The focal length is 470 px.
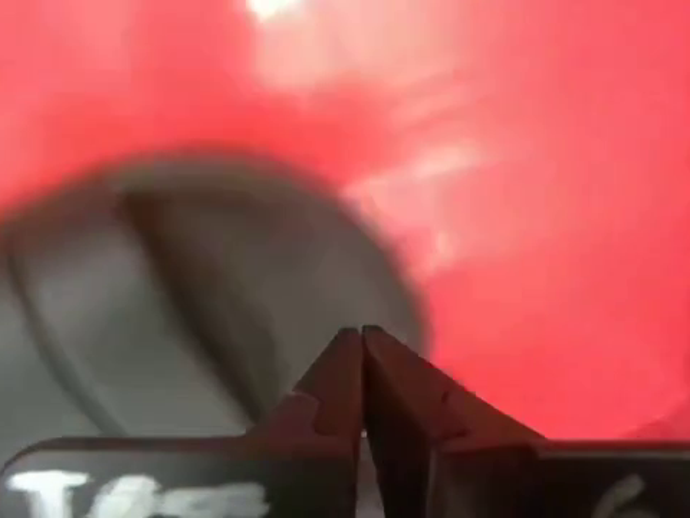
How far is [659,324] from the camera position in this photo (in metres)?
0.206

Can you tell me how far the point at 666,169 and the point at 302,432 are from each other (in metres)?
0.170

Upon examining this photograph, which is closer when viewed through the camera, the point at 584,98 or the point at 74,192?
the point at 74,192

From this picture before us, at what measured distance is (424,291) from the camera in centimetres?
16.0

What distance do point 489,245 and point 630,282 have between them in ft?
0.228

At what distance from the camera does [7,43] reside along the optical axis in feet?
0.343

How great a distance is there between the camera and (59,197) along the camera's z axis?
115 millimetres

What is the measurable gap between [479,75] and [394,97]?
0.026 m

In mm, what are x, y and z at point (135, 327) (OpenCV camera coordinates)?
(-54, 18, 118)

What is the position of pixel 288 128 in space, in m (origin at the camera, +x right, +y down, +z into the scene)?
(-0.016, -0.036, 0.129)

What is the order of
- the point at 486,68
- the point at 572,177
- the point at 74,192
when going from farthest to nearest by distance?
the point at 572,177 → the point at 486,68 → the point at 74,192

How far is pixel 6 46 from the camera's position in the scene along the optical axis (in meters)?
0.105

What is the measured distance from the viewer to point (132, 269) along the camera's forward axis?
11.8cm

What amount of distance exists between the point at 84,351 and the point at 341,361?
7.2 cm

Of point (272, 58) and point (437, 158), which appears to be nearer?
point (272, 58)

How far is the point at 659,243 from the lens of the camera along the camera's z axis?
0.184 meters

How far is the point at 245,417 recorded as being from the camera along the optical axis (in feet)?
0.429

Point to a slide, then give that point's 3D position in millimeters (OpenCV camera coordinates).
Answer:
[143, 346], at (-53, 23, 119)
